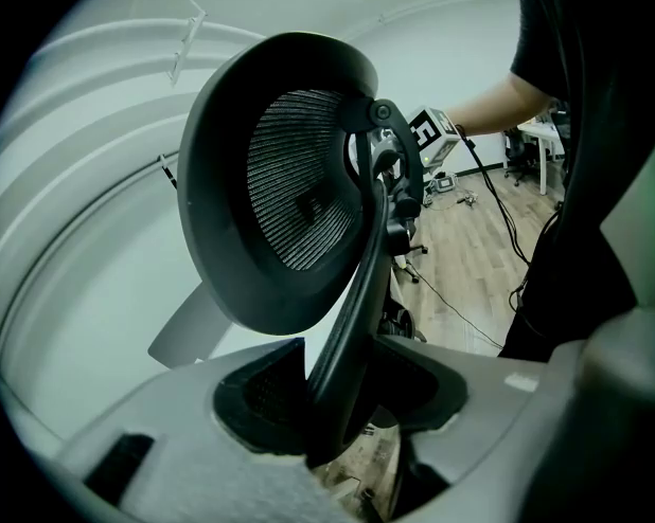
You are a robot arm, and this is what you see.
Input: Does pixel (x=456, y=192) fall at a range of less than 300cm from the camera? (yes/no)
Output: Yes.
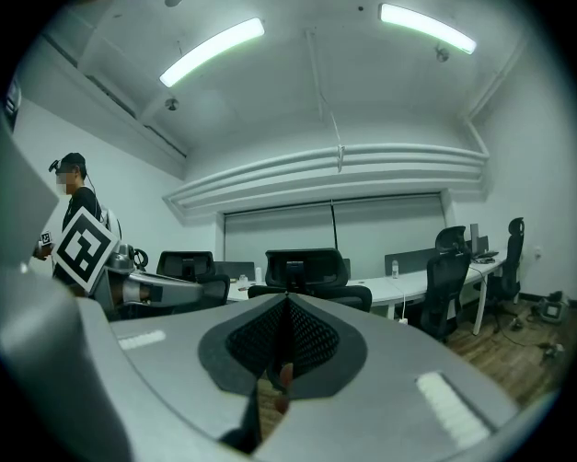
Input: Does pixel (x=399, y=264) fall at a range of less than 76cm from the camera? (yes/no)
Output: No.
